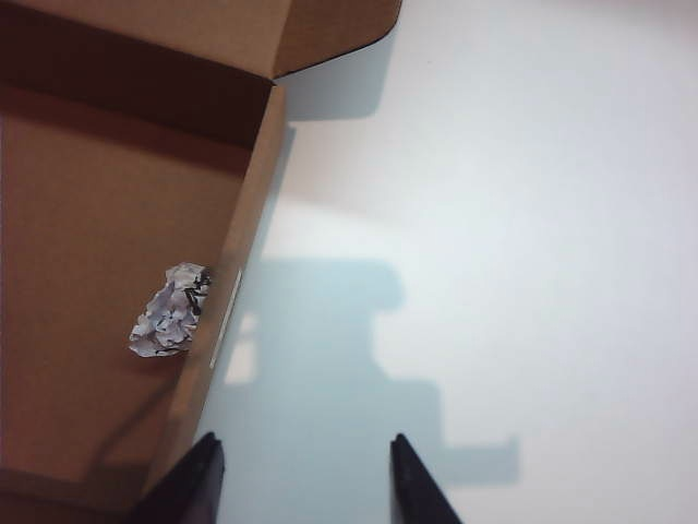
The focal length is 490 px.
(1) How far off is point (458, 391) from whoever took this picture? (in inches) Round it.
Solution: 10 inches.
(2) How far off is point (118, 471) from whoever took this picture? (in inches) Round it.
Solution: 8 inches.
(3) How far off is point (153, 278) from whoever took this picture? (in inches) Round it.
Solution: 9 inches.
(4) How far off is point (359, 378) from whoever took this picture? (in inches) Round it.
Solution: 10 inches.
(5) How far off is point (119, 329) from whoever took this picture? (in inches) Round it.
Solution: 9 inches.
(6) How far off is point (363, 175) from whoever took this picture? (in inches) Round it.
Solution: 11 inches.
